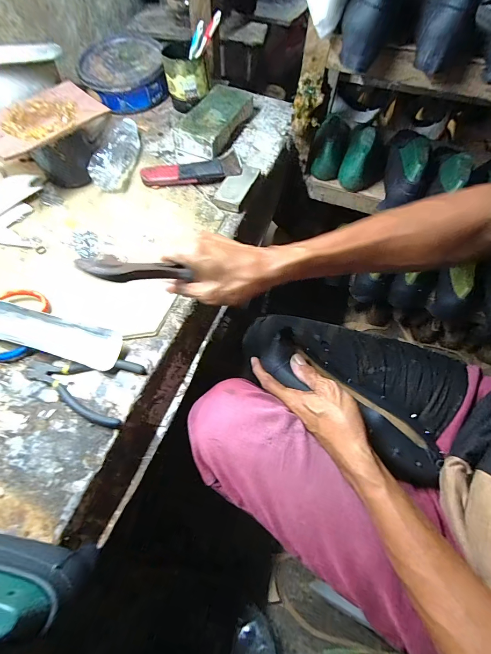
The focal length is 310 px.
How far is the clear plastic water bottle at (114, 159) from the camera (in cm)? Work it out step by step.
Edges: (132, 120), (101, 190)
True size parallel to the image plane ~ 14.3 cm
Apparent size = sqrt((132 - 101)**2 + (190 - 120)**2) = 77 px
Depth = focal length * true size / apparent size = 310 * 14.3 / 77 = 57.6 cm
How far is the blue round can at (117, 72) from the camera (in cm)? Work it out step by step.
Edges: (77, 72), (164, 72)
True size parallel to the image plane ~ 19.1 cm
Apparent size = 164 - 77 = 87 px
Depth = focal length * true size / apparent size = 310 * 19.1 / 87 = 68.1 cm
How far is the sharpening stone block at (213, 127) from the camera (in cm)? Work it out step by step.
Edges: (249, 92), (182, 160)
True size parallel to the image plane ~ 19.0 cm
Apparent size = sqrt((249 - 182)**2 + (160 - 92)**2) = 95 px
Depth = focal length * true size / apparent size = 310 * 19.0 / 95 = 62.0 cm
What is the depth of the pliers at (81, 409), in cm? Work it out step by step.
Edges: (26, 374), (146, 374)
True size parallel to the image plane ~ 14.7 cm
Apparent size = 146 - 26 = 120 px
Depth = focal length * true size / apparent size = 310 * 14.7 / 120 = 38.0 cm
